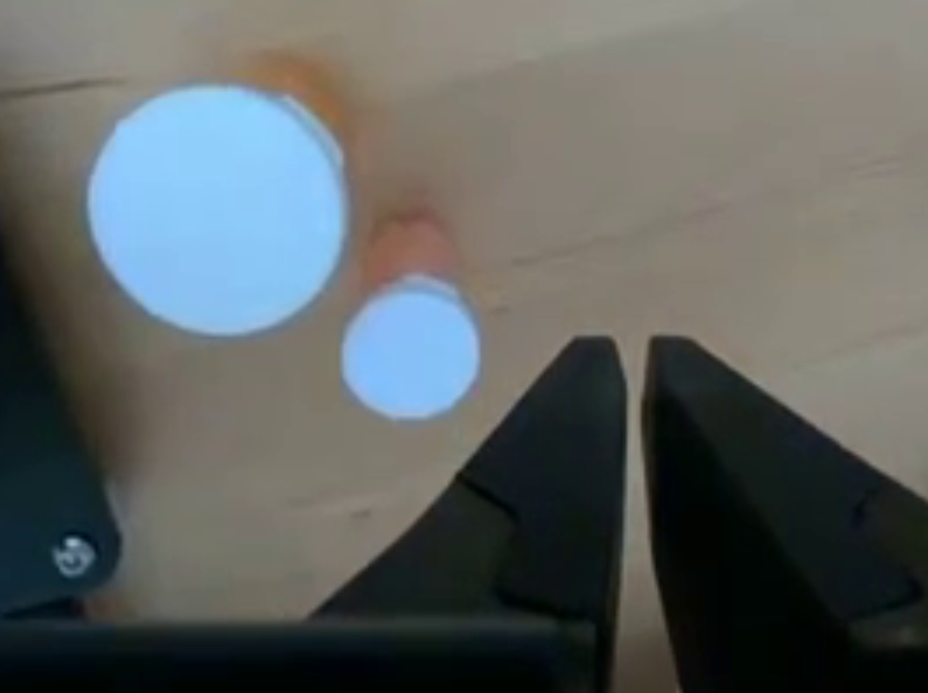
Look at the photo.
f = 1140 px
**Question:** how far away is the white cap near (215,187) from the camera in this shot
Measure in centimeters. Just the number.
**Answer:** 20.0

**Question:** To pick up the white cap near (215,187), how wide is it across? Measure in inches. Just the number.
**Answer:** 1.8

